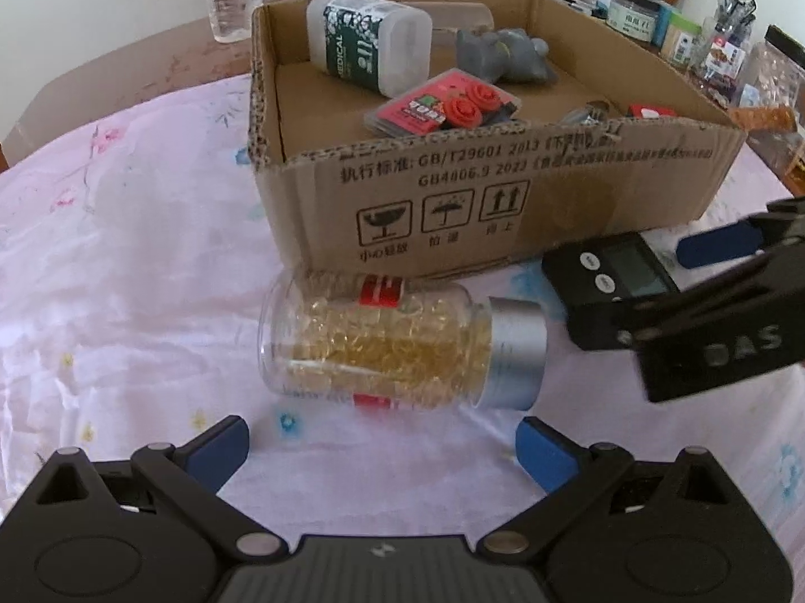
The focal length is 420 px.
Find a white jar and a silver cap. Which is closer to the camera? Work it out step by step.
White jar: at (370, 42), depth ≈ 21.5 cm
Silver cap: at (517, 360), depth ≈ 12.2 cm
Depths: 12.2 < 21.5
Closer: silver cap
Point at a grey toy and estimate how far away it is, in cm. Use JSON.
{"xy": [504, 54], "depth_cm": 23.5}
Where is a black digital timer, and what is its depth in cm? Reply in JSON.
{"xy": [599, 276], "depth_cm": 17.7}
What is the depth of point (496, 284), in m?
0.18
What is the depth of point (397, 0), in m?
0.26
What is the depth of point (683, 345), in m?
0.09
